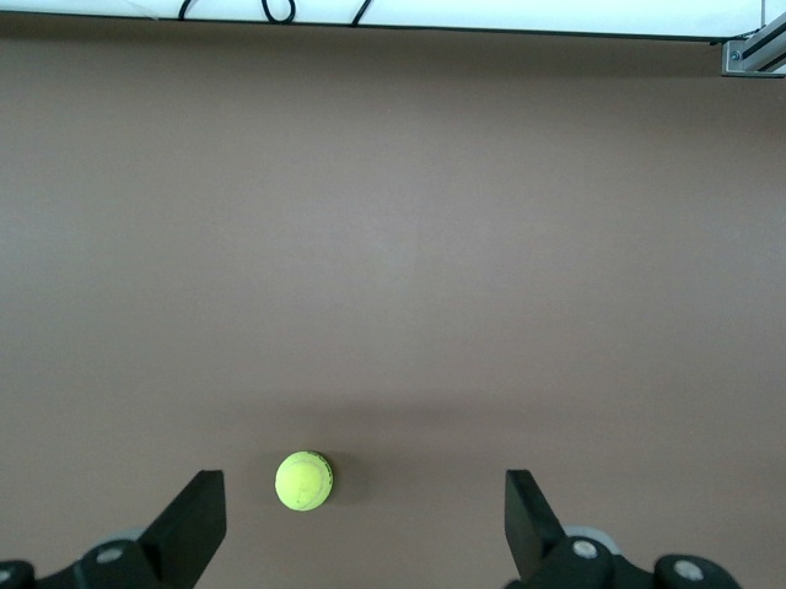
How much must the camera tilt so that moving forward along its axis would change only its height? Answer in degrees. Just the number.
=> 1
